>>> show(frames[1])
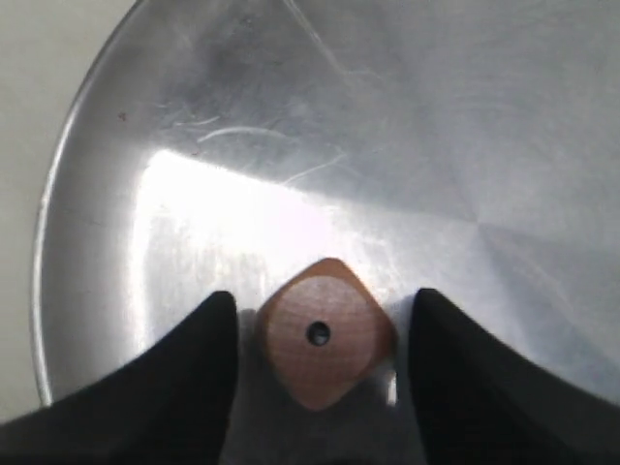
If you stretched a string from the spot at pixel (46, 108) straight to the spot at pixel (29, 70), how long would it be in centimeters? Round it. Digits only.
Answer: 2
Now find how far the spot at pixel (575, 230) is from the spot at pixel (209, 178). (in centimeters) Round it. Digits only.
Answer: 11
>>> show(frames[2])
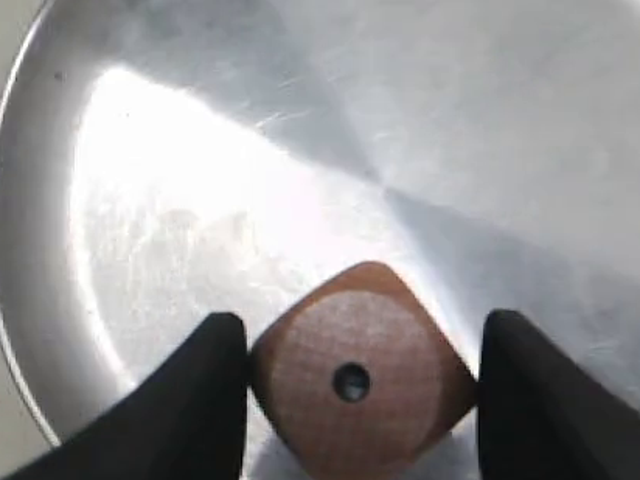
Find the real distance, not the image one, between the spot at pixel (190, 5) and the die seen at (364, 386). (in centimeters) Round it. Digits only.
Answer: 19
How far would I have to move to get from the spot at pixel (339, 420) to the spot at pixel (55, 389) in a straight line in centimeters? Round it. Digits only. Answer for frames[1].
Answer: 7
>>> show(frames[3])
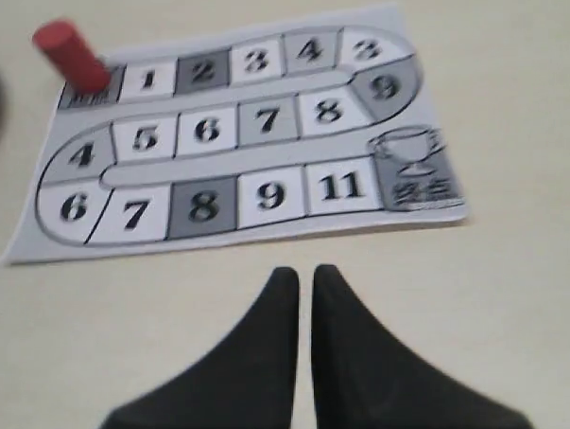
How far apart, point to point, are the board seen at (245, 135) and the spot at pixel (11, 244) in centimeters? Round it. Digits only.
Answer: 17
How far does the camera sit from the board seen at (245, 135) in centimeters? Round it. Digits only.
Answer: 34
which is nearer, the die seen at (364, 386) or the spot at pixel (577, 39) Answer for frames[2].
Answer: die seen at (364, 386)
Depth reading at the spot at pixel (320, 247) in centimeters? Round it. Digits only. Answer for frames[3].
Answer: 28
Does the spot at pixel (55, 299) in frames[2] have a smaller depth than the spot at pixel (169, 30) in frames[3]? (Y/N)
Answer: Y
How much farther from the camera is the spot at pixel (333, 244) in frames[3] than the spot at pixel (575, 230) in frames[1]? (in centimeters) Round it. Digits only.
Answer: 15
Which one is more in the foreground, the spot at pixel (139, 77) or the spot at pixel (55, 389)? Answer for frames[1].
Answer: spot at pixel (55, 389)
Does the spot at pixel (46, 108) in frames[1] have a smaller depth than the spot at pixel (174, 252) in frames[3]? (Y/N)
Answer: Y
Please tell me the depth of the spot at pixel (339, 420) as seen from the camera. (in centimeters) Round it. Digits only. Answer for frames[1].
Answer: 13
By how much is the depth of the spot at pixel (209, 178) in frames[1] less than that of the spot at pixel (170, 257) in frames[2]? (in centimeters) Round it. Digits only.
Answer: 11
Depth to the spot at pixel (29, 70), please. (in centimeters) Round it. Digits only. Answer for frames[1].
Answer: 17
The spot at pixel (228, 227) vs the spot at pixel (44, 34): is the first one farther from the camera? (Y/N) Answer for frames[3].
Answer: N
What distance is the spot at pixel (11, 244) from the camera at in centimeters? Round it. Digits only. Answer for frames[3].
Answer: 32
